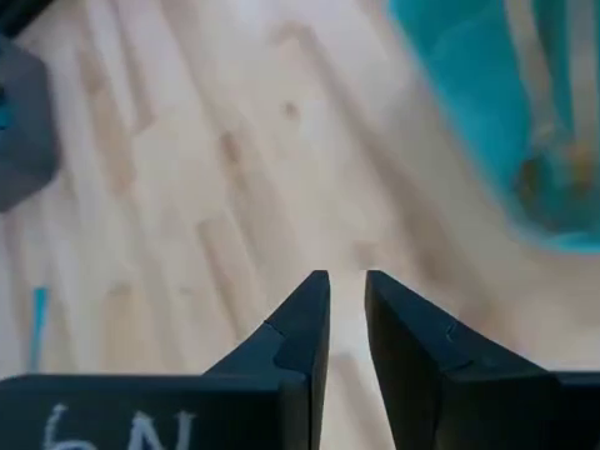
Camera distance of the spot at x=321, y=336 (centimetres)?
7.1 cm
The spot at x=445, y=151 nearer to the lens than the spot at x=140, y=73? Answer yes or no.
yes
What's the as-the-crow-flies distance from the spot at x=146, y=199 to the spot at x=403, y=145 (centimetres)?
25.3 cm
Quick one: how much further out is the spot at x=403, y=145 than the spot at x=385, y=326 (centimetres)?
21.7 cm
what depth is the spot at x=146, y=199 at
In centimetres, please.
40.9 cm
